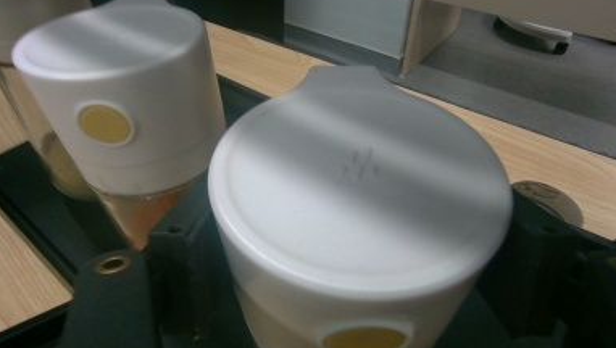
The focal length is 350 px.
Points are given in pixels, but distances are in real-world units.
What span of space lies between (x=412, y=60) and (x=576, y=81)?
75.3cm

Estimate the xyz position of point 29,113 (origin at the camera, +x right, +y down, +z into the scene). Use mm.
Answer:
(-158, -34, 199)

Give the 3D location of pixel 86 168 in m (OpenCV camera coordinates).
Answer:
(-0.083, -0.002, 0.132)

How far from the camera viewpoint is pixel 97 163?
5.01 inches

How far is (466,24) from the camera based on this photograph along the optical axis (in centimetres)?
206.2

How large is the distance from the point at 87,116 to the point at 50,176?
0.16 metres

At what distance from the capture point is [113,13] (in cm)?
13.8

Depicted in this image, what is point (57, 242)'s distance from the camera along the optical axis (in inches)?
8.88

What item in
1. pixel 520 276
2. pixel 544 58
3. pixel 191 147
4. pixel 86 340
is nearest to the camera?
pixel 86 340

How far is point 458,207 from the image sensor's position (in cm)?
6.5

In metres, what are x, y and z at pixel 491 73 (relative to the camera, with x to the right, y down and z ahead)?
(0.877, -0.483, 1.655)

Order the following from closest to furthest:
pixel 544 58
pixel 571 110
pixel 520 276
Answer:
pixel 520 276, pixel 571 110, pixel 544 58

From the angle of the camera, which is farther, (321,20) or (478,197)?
(321,20)

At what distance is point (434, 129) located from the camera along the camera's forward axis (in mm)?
79

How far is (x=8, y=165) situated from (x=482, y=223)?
34.6 cm

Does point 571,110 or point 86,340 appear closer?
point 86,340

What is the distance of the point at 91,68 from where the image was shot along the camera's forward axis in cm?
10.8

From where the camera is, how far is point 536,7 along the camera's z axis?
3.736ft

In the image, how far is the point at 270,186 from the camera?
6.6 centimetres

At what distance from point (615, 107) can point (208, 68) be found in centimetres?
186.0

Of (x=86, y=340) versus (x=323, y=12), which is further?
(x=323, y=12)

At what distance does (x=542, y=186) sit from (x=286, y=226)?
0.27 metres

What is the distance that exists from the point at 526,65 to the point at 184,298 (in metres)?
2.05
